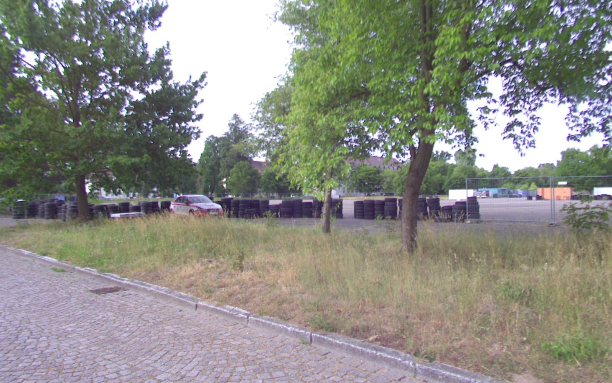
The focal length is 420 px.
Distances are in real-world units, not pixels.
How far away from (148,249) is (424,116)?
22.6 ft

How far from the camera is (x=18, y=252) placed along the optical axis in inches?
459

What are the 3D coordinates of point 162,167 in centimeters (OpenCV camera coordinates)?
(-617, -100, 1802)

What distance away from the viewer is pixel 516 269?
20.8 feet

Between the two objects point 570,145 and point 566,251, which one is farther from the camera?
point 570,145

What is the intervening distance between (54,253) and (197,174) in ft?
35.9

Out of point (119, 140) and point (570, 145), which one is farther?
point (119, 140)

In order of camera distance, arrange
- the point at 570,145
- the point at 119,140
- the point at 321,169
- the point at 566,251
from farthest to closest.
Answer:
the point at 119,140
the point at 570,145
the point at 566,251
the point at 321,169

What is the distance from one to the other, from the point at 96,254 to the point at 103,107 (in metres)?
11.8

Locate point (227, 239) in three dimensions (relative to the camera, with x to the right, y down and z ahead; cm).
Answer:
(-186, 111, 999)

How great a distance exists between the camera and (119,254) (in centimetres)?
922

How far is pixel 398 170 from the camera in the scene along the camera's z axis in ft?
35.6

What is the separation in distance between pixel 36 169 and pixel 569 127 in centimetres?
1999

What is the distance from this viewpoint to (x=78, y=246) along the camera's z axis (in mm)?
10600

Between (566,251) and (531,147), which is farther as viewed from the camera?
(531,147)

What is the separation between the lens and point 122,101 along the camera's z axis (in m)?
15.8

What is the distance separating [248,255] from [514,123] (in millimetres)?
6138

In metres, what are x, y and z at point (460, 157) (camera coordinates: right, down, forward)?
(3.57, -0.77, 9.60)

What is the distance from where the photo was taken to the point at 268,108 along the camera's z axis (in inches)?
418

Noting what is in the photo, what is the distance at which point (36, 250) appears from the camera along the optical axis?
11.1m

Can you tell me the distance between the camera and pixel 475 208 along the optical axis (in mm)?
19145

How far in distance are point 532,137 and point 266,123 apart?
6.90m

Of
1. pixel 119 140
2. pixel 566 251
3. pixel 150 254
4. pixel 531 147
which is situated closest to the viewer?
pixel 566 251
